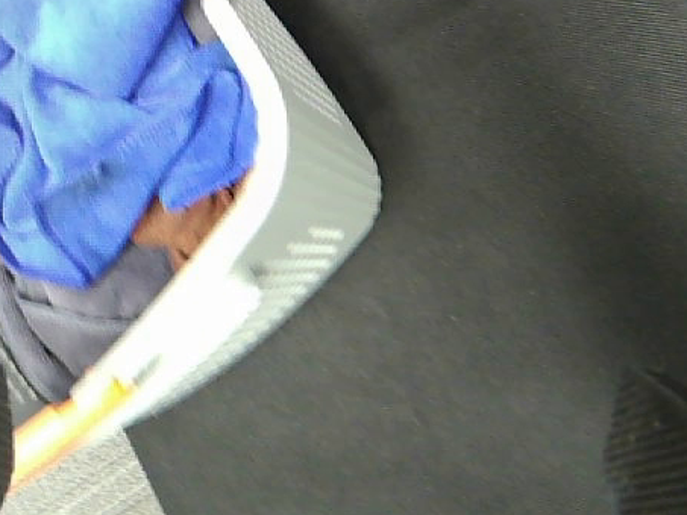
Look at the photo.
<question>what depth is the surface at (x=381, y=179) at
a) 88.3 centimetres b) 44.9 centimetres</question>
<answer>b) 44.9 centimetres</answer>
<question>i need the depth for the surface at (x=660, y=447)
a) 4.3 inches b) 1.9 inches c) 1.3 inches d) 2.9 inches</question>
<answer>a) 4.3 inches</answer>
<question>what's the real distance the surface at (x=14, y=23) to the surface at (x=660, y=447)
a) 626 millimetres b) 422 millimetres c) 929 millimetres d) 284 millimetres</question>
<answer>b) 422 millimetres</answer>
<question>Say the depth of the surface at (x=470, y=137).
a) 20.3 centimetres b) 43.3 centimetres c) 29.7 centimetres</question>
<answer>b) 43.3 centimetres</answer>
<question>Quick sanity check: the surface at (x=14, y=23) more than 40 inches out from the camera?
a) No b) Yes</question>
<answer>a) No</answer>
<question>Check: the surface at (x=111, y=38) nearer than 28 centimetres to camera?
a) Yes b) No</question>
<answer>b) No</answer>
